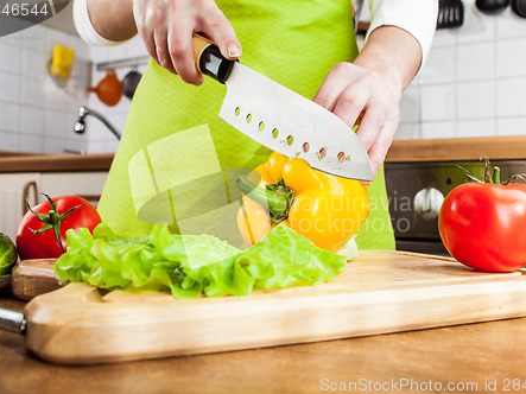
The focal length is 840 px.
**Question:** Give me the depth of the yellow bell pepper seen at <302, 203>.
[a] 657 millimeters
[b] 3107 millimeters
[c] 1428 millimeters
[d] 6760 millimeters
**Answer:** [a]

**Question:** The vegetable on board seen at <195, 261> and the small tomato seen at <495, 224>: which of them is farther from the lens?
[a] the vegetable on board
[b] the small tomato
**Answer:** [b]

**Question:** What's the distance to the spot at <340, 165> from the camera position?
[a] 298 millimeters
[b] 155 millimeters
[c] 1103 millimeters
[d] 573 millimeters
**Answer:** [d]

